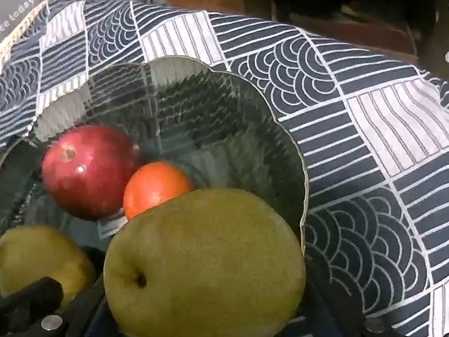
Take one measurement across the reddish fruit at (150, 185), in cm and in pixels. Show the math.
Physical size ≈ 3.9 cm
Edge pixels: (124, 198), (181, 171)
Apparent size = sqrt((181 - 124)^2 + (198 - 171)^2) = 63 px
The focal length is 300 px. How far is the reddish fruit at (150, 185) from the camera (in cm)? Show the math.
Depth = focal length * physical size / apparent size = 300 * 3.9 / 63 = 18.6 cm
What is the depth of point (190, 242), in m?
0.08
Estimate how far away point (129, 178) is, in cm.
19.6
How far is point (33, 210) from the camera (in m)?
0.24
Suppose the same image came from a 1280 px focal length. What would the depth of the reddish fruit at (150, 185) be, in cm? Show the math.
Depth = focal length * physical size / apparent size = 1280 * 3.9 / 63 = 79.2 cm
